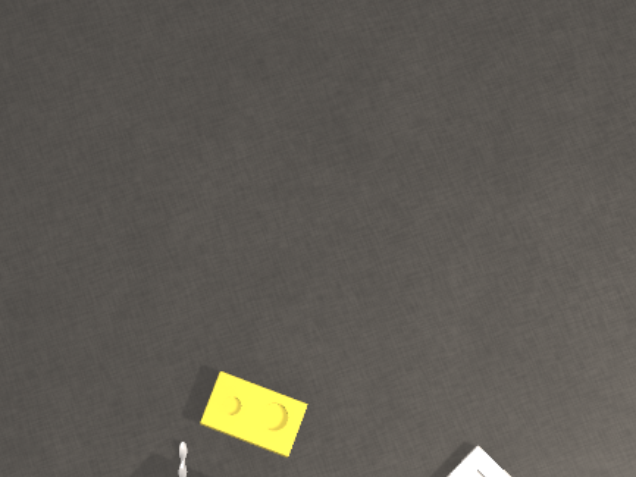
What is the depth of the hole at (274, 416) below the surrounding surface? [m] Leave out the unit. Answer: 0.004
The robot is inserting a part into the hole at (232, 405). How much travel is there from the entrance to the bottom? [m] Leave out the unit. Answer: 0.003
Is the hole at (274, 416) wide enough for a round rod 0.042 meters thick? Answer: nope
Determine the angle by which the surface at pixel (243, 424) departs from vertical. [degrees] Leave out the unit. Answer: 90
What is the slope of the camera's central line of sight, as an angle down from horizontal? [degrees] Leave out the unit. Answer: 74
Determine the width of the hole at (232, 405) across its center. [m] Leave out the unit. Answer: 0.016
